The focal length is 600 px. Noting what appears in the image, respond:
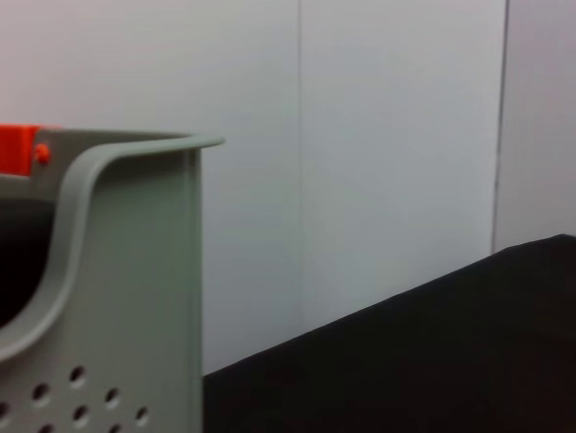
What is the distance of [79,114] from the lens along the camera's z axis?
1.488 ft

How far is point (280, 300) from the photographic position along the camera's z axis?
2.083 ft

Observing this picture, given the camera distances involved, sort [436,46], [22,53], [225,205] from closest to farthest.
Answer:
[22,53]
[225,205]
[436,46]

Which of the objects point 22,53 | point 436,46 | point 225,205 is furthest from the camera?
point 436,46

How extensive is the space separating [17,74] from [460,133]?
54.2 centimetres

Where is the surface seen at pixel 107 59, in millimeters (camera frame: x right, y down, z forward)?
(-139, -121, 462)

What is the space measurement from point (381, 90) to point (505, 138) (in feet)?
0.780

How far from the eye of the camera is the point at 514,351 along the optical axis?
551mm

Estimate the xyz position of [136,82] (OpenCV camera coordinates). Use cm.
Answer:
(-12.2, -10.8, 48.2)

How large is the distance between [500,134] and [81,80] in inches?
22.57

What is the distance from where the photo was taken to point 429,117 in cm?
73.2

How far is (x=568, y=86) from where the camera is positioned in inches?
30.55

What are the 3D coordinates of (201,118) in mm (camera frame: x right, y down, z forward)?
(-76, -87, 529)

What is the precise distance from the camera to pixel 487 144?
816 mm

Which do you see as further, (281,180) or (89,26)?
(281,180)

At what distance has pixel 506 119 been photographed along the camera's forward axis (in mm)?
814

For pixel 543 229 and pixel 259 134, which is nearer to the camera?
pixel 259 134

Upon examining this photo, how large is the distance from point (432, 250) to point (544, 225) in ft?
0.527

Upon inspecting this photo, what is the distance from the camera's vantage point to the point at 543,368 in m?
0.518

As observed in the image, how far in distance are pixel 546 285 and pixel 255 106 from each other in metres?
0.395

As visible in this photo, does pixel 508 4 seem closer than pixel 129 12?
No

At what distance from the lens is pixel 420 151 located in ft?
2.423

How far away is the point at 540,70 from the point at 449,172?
0.580 feet
